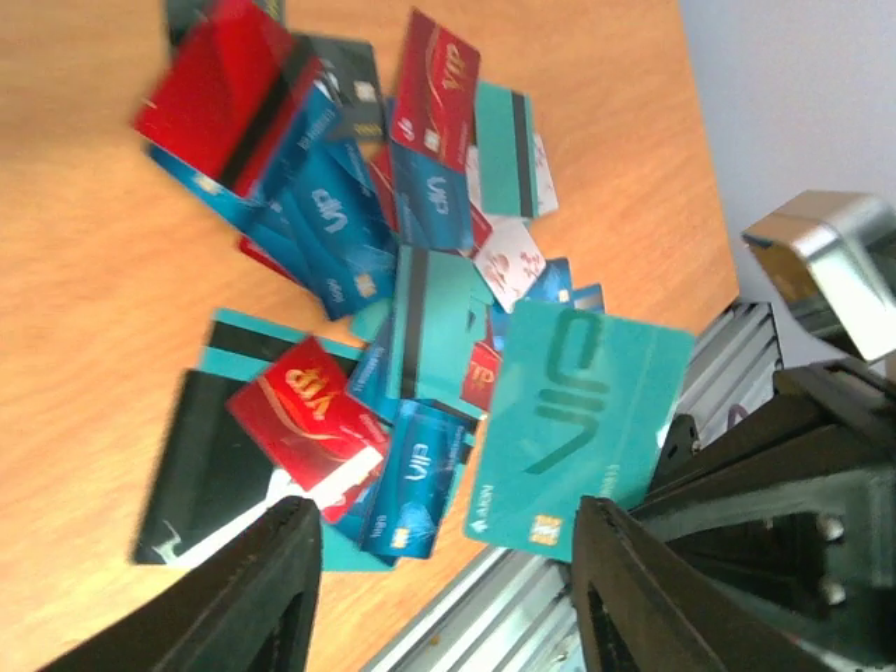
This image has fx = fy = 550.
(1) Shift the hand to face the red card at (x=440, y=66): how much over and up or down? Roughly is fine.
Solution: 1 centimeter to the left, 7 centimeters up
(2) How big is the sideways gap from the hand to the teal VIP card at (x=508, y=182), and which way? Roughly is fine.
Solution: 4 centimeters to the right
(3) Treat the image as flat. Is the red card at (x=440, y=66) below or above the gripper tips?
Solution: Above
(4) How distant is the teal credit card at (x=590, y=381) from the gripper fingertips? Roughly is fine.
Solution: Around 9 centimeters
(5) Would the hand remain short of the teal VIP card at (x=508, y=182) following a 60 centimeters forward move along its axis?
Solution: No
